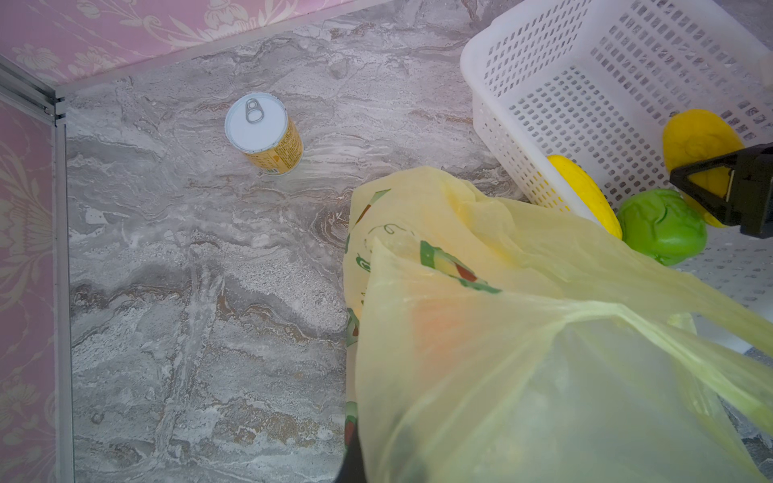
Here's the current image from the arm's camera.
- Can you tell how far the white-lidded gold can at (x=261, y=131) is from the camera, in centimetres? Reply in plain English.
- The white-lidded gold can at (x=261, y=131) lies at roughly 32.0 centimetres from the camera.
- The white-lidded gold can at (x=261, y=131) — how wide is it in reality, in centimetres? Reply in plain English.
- The true width of the white-lidded gold can at (x=261, y=131) is 6.7 centimetres.
